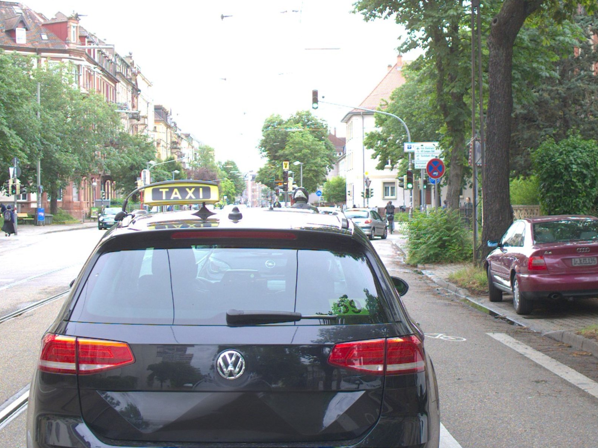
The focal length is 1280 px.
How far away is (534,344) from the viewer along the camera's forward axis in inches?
588

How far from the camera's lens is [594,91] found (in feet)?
126

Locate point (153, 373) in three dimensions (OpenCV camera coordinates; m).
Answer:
(-0.55, 0.56, 4.82)

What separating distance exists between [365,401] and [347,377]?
0.46ft

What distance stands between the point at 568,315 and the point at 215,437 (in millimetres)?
14334

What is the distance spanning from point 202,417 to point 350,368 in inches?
23.4

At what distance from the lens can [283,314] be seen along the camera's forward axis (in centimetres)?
493

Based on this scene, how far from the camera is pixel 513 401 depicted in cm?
1028

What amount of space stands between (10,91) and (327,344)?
7475 cm

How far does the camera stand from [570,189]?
35.8 m

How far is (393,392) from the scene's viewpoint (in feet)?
16.1

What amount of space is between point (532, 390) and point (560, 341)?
4.66 meters

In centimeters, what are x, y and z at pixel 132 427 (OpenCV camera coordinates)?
(-63, 77, 486)

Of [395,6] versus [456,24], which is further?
[395,6]

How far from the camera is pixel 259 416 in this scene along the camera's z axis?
4844 millimetres

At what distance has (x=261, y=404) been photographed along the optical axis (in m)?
4.85

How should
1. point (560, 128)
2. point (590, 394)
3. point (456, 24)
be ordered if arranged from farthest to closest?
point (560, 128), point (456, 24), point (590, 394)

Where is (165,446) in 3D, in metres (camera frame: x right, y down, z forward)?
(-0.51, 0.84, 4.86)

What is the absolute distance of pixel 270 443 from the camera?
4.84 metres

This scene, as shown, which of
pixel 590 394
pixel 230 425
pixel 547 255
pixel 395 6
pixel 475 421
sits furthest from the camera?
pixel 395 6

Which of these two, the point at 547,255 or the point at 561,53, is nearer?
the point at 547,255

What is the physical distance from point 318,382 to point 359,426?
26 centimetres

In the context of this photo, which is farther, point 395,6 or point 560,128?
point 560,128
